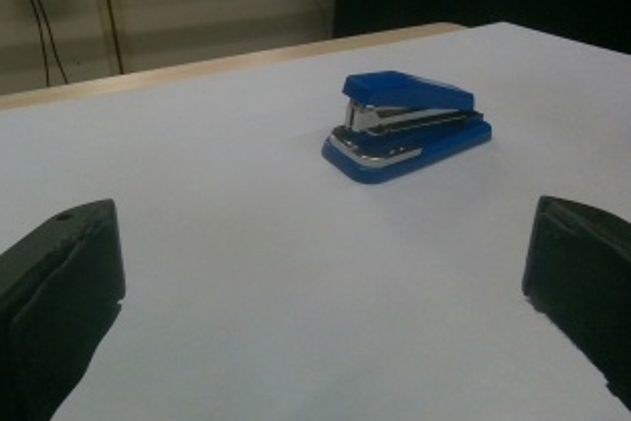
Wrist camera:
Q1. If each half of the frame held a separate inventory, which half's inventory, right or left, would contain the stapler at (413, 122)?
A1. right

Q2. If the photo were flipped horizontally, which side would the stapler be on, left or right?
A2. left

